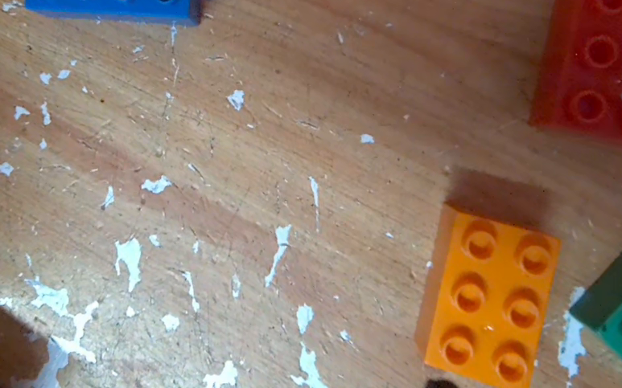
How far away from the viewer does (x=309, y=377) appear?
21.5 centimetres

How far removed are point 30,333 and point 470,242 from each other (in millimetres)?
172

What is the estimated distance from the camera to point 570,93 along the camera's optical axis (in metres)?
0.18

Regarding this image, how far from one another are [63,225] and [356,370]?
0.12m

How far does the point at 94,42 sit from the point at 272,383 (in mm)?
142

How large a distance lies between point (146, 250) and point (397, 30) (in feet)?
0.41

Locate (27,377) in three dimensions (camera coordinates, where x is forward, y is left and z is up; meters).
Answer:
(0.217, 0.117, -0.070)

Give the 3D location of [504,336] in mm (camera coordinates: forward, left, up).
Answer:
(193, -58, -40)

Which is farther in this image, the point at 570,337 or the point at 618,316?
the point at 570,337

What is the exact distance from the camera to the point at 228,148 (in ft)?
0.68

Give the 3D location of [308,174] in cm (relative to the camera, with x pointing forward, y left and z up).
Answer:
(20.7, 0.3, 0.8)

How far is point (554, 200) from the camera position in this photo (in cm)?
20.7

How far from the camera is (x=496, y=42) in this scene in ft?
0.66

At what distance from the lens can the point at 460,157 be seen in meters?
0.21

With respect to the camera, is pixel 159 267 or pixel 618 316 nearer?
pixel 618 316

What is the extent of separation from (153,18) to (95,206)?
0.07 meters

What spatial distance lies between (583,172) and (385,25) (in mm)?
82

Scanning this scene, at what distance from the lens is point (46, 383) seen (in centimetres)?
21.7

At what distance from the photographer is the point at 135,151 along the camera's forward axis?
207mm

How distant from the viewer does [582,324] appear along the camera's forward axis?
0.661 feet
